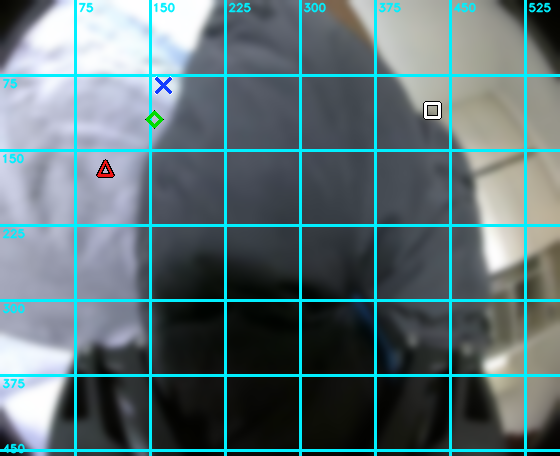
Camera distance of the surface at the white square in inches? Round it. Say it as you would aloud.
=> Fifty-six inches
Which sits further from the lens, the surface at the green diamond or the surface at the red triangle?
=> The surface at the green diamond
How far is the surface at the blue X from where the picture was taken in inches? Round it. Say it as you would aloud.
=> Four inches
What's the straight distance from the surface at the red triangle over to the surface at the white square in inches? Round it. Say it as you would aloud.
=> Ninety-five inches
